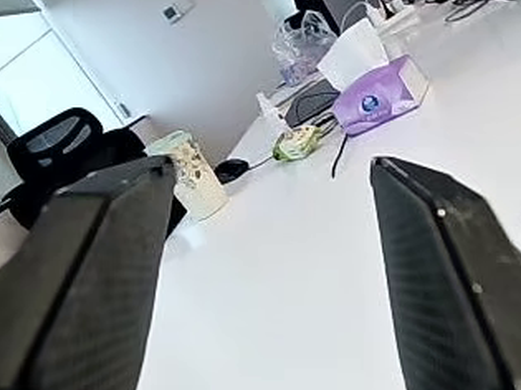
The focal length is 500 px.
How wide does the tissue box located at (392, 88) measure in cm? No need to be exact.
7 cm
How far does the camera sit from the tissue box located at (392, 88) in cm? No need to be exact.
71 cm
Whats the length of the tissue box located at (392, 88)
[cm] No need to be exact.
14 cm
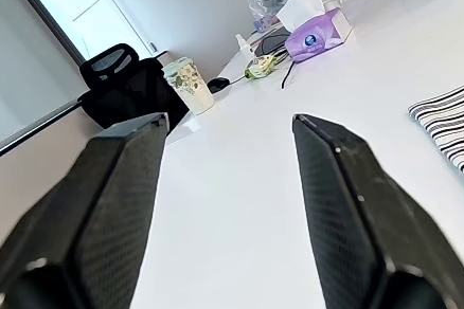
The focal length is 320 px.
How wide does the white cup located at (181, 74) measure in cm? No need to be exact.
7 cm
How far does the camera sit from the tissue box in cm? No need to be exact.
68 cm
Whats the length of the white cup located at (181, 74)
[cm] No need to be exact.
15 cm
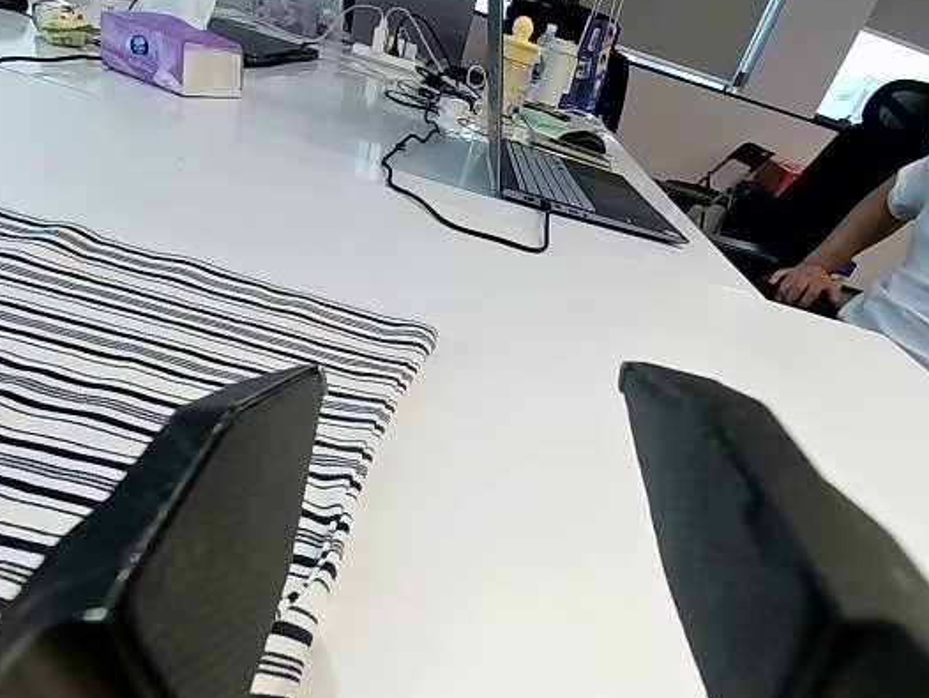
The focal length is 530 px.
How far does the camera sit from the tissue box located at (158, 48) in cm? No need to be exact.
58 cm
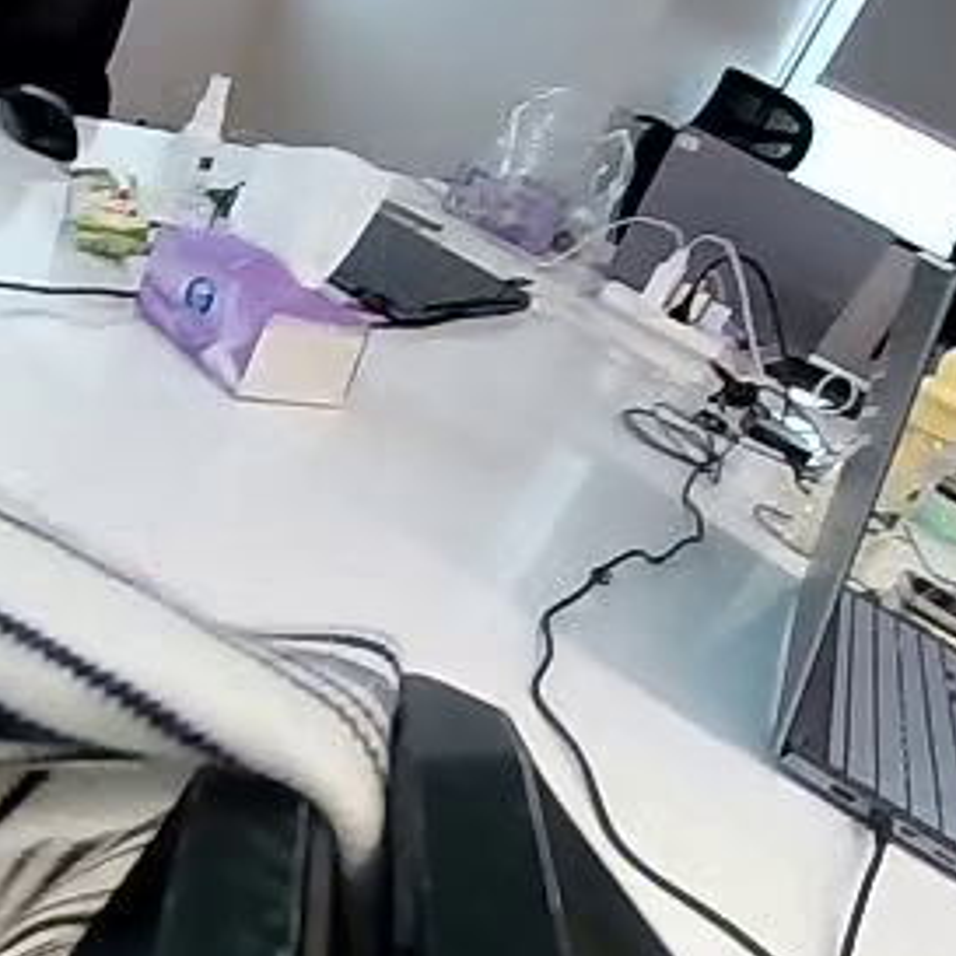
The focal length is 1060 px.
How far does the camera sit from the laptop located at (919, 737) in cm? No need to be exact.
61 cm
